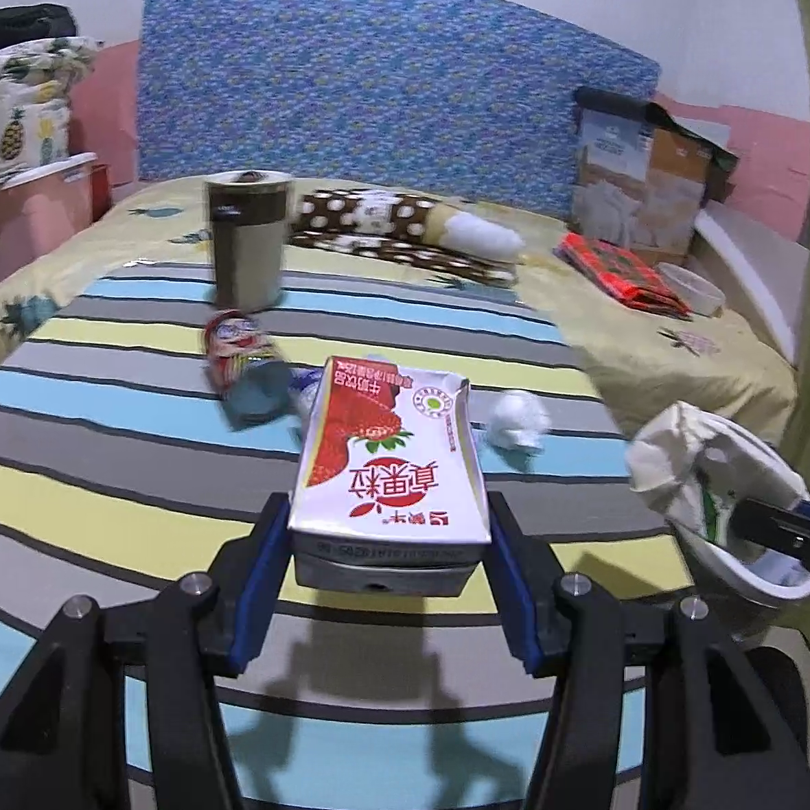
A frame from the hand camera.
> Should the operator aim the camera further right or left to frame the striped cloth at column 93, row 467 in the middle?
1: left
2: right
1: left
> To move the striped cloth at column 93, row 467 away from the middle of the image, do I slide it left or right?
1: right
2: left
2: left
